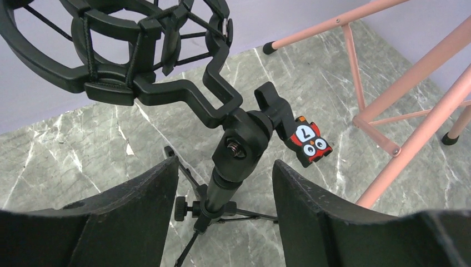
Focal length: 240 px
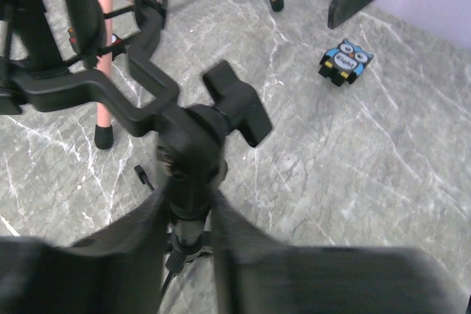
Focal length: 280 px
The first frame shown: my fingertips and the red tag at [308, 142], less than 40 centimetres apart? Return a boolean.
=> True
